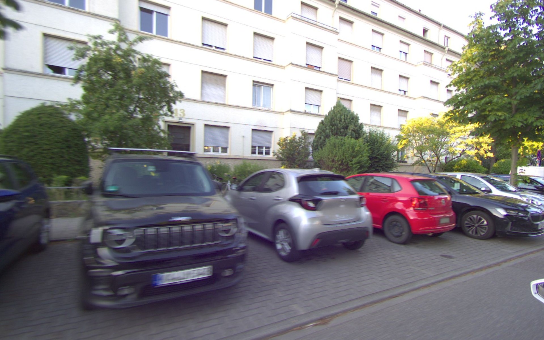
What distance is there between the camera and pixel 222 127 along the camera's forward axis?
1715 centimetres

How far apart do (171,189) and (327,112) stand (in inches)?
563

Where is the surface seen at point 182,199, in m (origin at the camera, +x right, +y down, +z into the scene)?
(-1.11, 0.32, 3.35)

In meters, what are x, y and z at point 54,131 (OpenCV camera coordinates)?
(-6.50, -1.17, 8.25)

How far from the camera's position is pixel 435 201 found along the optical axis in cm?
587

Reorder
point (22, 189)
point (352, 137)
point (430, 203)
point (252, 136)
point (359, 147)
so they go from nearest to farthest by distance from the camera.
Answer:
point (22, 189), point (430, 203), point (359, 147), point (352, 137), point (252, 136)

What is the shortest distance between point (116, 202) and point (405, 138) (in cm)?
2161

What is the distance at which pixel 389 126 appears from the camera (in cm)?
2475

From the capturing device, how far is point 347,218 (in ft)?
15.3

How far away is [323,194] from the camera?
4.61m

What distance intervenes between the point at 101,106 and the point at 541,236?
13356 mm

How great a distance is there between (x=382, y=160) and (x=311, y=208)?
12967mm

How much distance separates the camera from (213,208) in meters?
3.24

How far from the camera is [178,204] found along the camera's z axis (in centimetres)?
309

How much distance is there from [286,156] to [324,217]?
13.4m

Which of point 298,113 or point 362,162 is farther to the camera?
point 298,113

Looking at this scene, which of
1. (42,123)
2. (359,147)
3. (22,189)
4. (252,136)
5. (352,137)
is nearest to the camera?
(22,189)

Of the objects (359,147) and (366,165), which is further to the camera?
(366,165)

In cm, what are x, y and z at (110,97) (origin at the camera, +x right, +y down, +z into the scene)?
(-555, -243, 945)

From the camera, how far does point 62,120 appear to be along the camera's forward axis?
861 centimetres

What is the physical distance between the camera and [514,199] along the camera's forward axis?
661 centimetres

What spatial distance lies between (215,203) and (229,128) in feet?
47.1

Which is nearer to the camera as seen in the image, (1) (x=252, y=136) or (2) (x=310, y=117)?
(1) (x=252, y=136)
